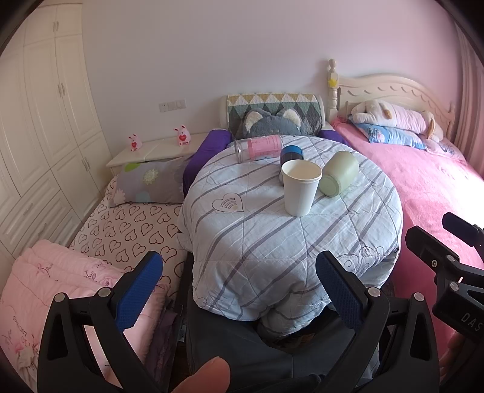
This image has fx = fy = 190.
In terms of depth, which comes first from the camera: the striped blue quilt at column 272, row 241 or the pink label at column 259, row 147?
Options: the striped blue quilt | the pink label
the striped blue quilt
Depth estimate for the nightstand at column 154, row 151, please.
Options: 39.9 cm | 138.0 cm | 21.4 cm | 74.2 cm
138.0 cm
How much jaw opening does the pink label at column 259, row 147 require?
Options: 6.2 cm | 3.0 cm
6.2 cm
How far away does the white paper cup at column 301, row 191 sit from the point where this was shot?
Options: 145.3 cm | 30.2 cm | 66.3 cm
30.2 cm
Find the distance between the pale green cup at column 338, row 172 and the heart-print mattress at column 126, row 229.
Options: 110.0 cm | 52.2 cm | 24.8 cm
110.0 cm
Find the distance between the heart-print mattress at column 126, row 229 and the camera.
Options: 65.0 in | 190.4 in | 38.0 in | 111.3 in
38.0 in
